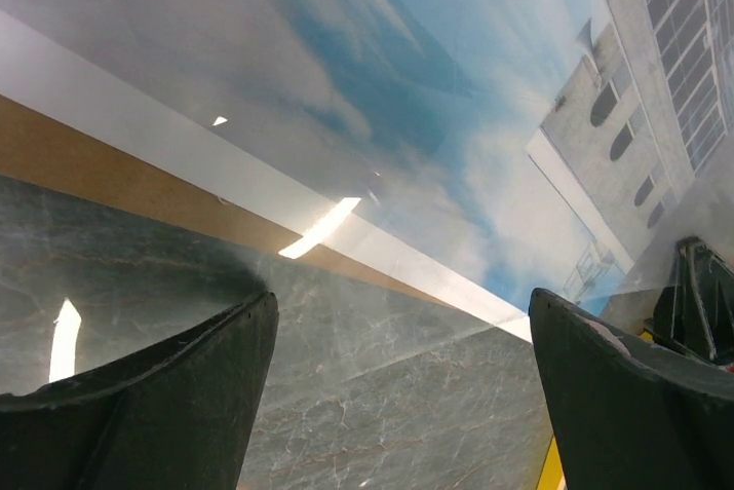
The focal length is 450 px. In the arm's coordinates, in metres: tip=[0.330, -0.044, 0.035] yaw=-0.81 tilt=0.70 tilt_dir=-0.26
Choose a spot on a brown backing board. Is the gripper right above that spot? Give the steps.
Brown backing board: pixel (118, 166)
Going straight down, the gripper lands at: (361, 267)
Error right in the picture ≈ -0.065 m
Error up in the picture ≈ 0.055 m
Picture right, in the arm's axes = (cos(yaw), sin(yaw)) = (cos(-0.81), sin(-0.81)) = (0.689, -0.724)
Picture up, in the arm's axes = (-sin(yaw), cos(yaw)) = (0.724, 0.689)
Move = error right × picture right + error up × picture up = -0.065 × (0.689, -0.724) + 0.055 × (0.724, 0.689) = (-0.005, 0.085) m
Target = tip + move = (0.330, -0.044) + (-0.005, 0.085) = (0.325, 0.041) m
Length of the move = √((-0.005)² + 0.085²) = 0.085 m
Lined up (within 0.02 m)? 0.085 ≥ 0.02, so no
